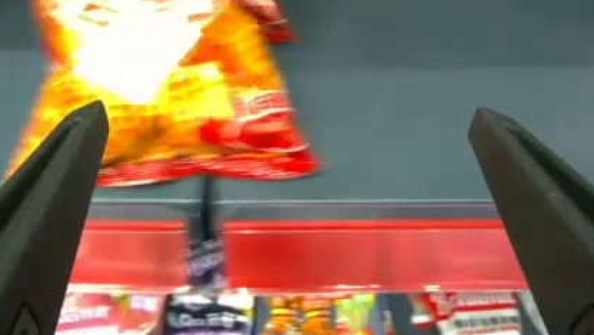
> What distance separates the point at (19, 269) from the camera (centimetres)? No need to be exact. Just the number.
7
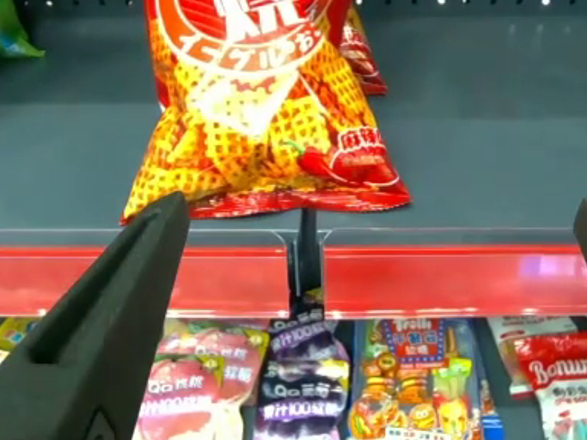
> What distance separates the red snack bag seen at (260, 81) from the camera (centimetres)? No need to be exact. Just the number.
21
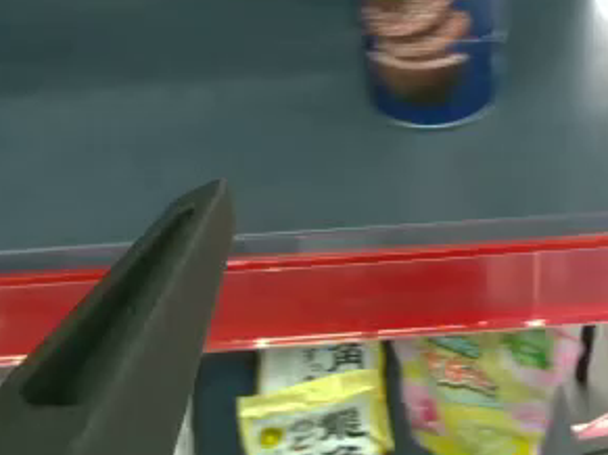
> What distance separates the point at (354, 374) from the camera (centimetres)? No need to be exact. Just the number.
54
